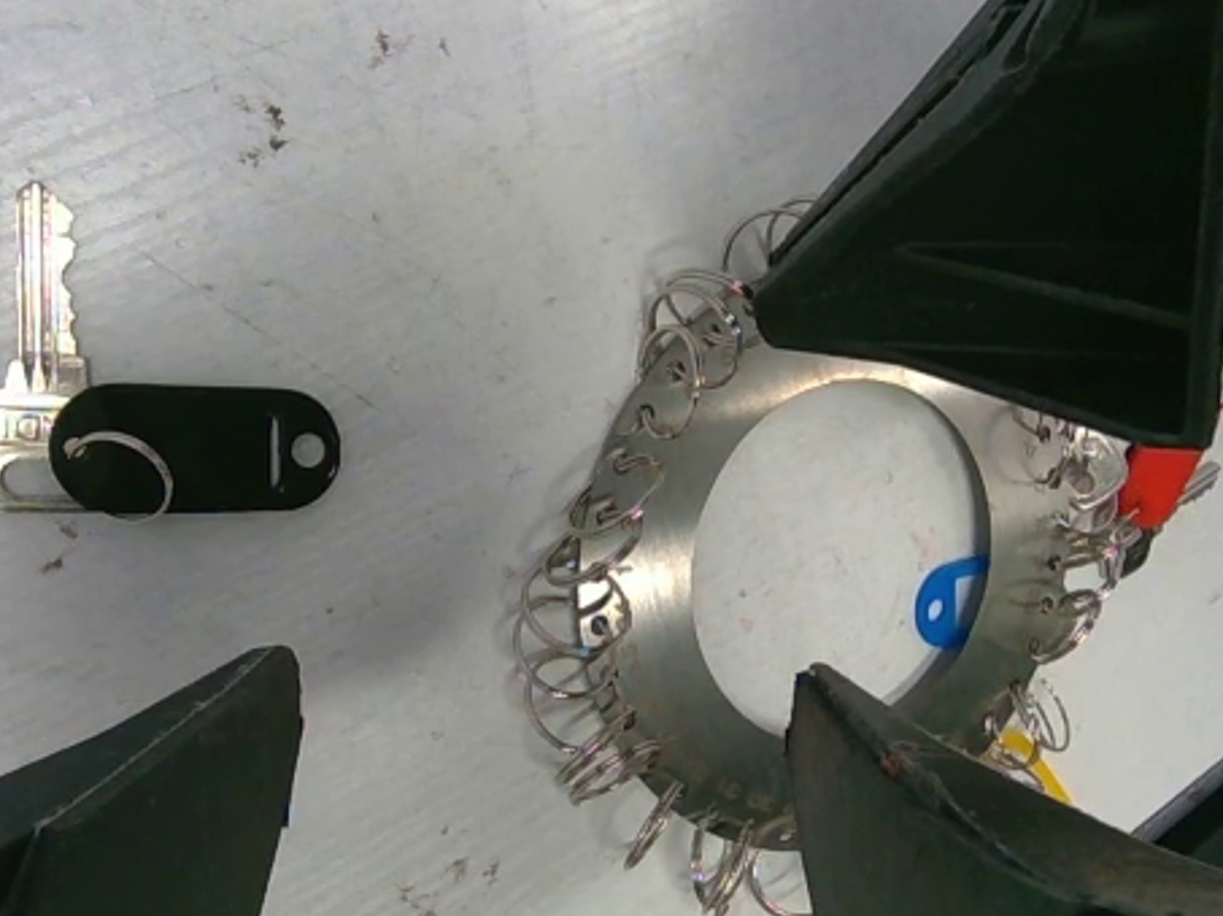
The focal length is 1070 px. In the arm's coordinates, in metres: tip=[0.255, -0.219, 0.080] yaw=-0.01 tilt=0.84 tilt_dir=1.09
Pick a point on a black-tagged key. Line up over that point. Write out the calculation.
Black-tagged key: pixel (236, 449)
Spot straight below the gripper: (404, 596)
Offset right in the image ≈ -0.031 m
Offset up in the image ≈ 0.029 m
Image right, in the arm's axes = (cos(yaw), sin(yaw)) = (cos(-0.01), sin(-0.01)) = (1.000, -0.010)
Image up, in the arm's axes = (-sin(yaw), cos(yaw)) = (0.010, 1.000)
Move = offset right × image right + offset up × image up = -0.031 × (1.000, -0.010) + 0.029 × (0.010, 1.000) = (-0.031, 0.029) m
Goal = tip + move = (0.255, -0.219) + (-0.031, 0.029) = (0.224, -0.190) m
Length of the move = √((-0.031)² + 0.029²) = 0.042 m
Lined up to begin with (within 0.02 m)? 0.042 ≥ 0.02, so no
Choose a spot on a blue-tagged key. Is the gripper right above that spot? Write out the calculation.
Blue-tagged key: pixel (943, 625)
Spot straight below the gripper: (404, 596)
Offset right in the image ≈ 0.141 m
Offset up in the image ≈ -0.020 m
Image right, in the arm's axes = (cos(yaw), sin(yaw)) = (cos(-0.01), sin(-0.01)) = (1.000, -0.010)
Image up, in the arm's axes = (-sin(yaw), cos(yaw)) = (0.010, 1.000)
Move = offset right × image right + offset up × image up = 0.141 × (1.000, -0.010) + (-0.020) × (0.010, 1.000) = (0.141, -0.021) m
Goal = tip + move = (0.255, -0.219) + (0.141, -0.021) = (0.396, -0.240) m
Length of the move = √(0.141² + (-0.021)²) = 0.143 m
Lined up (within 0.02 m)? 0.143 ≥ 0.02, so no
